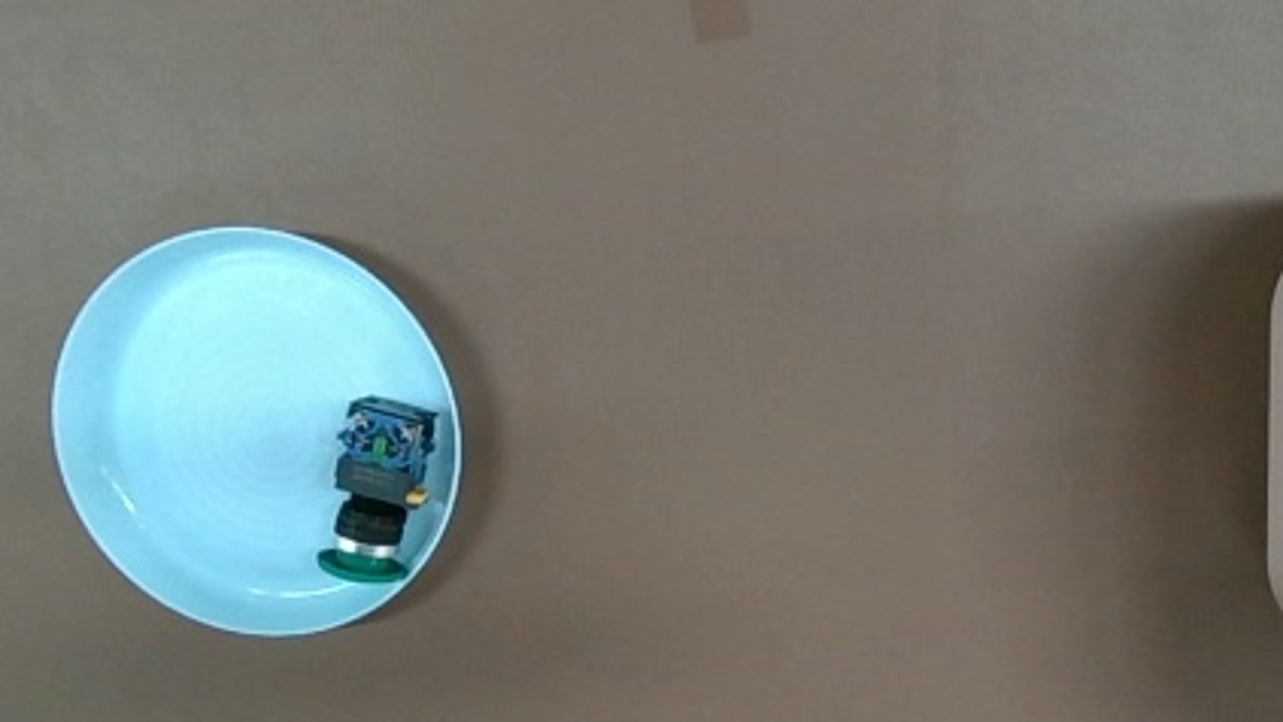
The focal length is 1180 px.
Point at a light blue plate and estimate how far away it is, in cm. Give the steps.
Location: (216, 362)
Edge pixels: (119, 568), (392, 296)
Span in the image = √((392 - 119)² + (568 - 296)²) = 385 px
True span ≈ 18.2 cm
Depth = focal length · true span / span in the image = 1180 · 18.2 / 385 = 55.8 cm
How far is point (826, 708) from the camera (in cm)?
55.2
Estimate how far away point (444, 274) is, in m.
0.520
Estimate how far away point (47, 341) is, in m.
0.535
